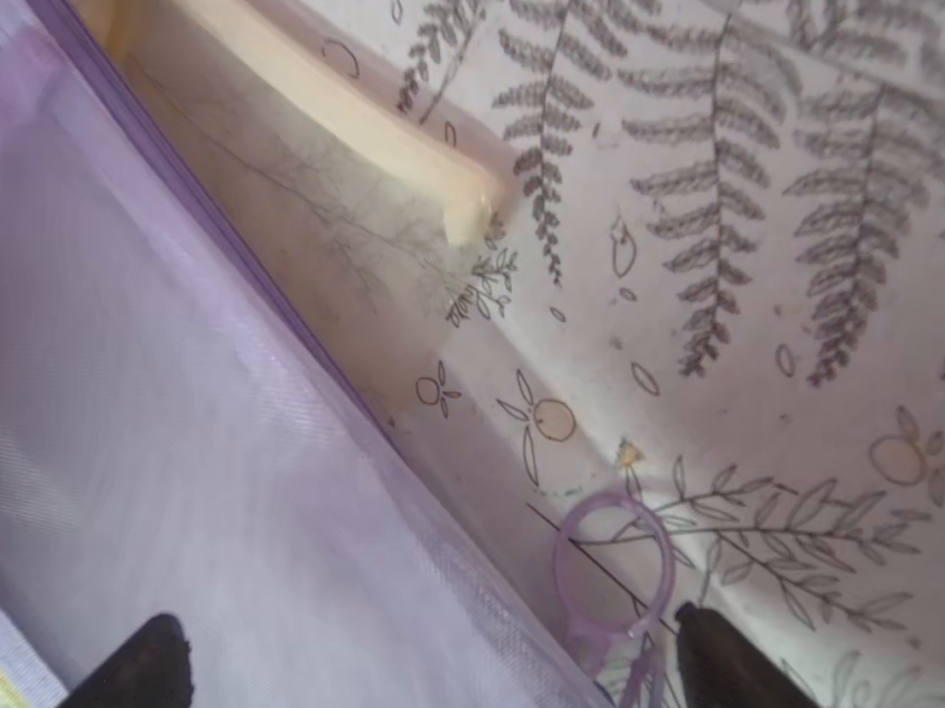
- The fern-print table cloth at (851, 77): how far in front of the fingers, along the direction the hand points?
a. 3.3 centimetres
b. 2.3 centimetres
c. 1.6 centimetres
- a
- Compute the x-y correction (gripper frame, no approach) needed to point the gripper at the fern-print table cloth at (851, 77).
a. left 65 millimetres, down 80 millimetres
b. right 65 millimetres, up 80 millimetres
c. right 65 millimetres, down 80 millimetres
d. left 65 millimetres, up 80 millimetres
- b
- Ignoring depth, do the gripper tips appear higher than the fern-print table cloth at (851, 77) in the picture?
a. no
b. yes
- a
